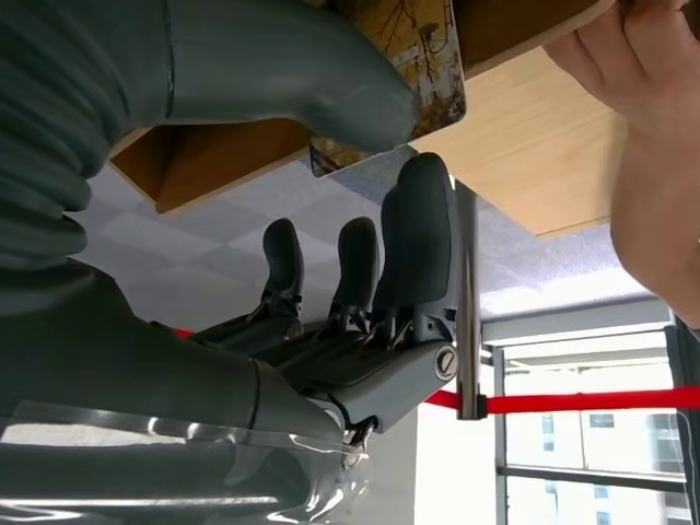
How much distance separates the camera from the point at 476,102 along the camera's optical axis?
1.143ft

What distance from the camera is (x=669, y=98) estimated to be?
24.7 cm

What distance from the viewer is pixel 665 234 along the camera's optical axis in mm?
387

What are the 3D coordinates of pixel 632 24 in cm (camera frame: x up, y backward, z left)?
(11.5, -21.7, -13.6)

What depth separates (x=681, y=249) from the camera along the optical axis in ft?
1.32

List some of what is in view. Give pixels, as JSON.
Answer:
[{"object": "card", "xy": [408, 77]}]

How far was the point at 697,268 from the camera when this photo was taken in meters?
0.42

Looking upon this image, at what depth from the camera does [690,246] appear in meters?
0.40

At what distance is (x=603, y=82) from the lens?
25.5cm

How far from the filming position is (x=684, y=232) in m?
0.38
